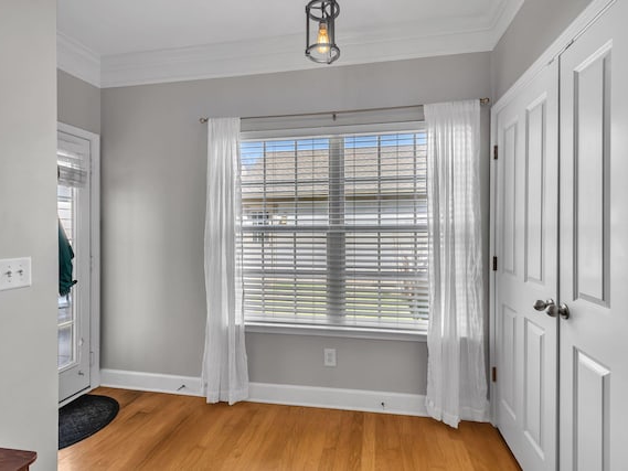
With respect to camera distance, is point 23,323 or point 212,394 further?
point 212,394

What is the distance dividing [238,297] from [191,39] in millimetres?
1976

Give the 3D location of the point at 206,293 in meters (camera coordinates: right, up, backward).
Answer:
(-0.82, -0.45, -2.74)

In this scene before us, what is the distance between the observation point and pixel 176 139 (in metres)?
2.89

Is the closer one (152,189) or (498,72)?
(498,72)

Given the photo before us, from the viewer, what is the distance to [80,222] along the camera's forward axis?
2.86 metres

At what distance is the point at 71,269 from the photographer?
7.63 ft

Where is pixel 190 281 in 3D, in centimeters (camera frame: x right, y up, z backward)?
(-100, -37, -288)

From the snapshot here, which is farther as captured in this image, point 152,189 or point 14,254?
point 152,189

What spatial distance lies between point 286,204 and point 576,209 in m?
1.83

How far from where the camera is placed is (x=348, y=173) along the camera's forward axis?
8.61ft

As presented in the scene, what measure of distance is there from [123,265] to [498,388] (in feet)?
9.83

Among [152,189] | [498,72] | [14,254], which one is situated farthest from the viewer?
[152,189]

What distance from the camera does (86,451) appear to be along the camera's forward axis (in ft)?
7.11

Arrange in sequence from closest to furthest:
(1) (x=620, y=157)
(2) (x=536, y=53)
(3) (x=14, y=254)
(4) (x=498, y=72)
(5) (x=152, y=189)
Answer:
(1) (x=620, y=157) < (3) (x=14, y=254) < (2) (x=536, y=53) < (4) (x=498, y=72) < (5) (x=152, y=189)

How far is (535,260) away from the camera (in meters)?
1.76

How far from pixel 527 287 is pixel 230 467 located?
75.4 inches

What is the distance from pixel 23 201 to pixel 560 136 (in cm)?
226

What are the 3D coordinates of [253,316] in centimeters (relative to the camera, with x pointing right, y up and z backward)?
(-48, -63, -280)

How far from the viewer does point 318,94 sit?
2650 mm

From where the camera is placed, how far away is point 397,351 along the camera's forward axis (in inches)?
101

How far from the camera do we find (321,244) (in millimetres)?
2681

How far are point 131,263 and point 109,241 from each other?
28cm
